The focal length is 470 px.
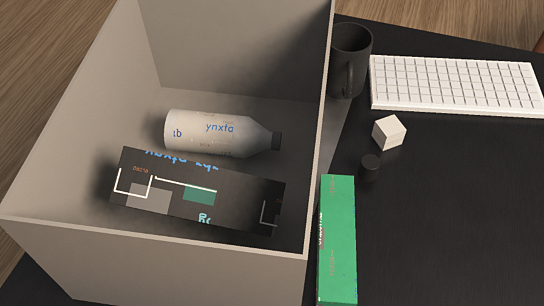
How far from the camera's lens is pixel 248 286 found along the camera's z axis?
0.49 m

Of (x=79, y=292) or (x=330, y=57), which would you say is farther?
(x=330, y=57)

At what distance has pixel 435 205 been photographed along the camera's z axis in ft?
2.30

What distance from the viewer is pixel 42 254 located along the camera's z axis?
1.639ft

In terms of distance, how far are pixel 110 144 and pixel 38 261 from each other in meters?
0.20

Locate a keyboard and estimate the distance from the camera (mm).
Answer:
[455,86], 828 mm

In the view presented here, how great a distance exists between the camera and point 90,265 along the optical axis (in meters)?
0.51

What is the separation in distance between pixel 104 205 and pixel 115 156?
0.07 meters

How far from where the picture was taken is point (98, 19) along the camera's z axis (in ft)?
6.71

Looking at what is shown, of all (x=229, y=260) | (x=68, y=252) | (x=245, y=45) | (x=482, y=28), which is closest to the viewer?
(x=229, y=260)

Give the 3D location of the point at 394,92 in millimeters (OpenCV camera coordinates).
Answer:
(216, -107, 821)

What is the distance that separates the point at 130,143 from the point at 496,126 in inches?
24.05

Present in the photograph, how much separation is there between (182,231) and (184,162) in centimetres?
14.5

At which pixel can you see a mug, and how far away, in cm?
(348, 61), 75.9 cm

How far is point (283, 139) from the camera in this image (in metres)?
0.77

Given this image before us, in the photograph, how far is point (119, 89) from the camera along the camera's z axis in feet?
2.22

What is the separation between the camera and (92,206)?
63.3 cm

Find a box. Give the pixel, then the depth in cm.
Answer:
[336, 242], 62.3 cm

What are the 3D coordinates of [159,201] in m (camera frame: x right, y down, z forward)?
(-0.136, 0.059, 0.560)

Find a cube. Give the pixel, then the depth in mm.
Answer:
(388, 132), 740 mm

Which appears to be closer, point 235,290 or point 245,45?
point 235,290
